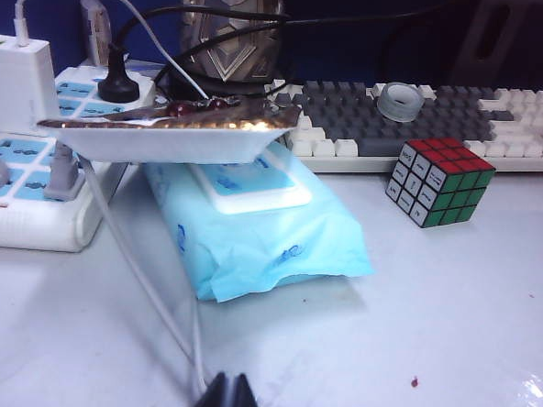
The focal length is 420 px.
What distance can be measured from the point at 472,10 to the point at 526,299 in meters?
0.38

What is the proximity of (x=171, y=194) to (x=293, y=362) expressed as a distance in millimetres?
135

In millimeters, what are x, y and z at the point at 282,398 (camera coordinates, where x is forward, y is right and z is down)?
(219, 6, 103)

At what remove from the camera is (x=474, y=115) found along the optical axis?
45.8 centimetres

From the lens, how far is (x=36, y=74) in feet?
1.04

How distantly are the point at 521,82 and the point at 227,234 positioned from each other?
0.55 meters

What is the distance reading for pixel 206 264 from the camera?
0.24 meters

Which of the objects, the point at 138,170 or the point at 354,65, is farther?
the point at 354,65

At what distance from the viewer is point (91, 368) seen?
0.721 feet

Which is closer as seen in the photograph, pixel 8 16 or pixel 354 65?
pixel 8 16

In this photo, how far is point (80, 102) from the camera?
40.3 cm

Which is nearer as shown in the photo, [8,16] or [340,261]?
[340,261]

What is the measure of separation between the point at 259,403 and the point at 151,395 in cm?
5.5

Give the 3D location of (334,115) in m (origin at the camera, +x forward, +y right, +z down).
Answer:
(0.429, 0.064, -0.090)

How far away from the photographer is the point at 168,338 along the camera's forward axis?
24.0 cm

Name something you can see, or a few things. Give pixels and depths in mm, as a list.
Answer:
- white dish [168, 131]: 206 mm
- pale blue packet [256, 220]: 259 mm

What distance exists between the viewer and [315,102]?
44.5cm

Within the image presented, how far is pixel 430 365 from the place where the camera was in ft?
0.81
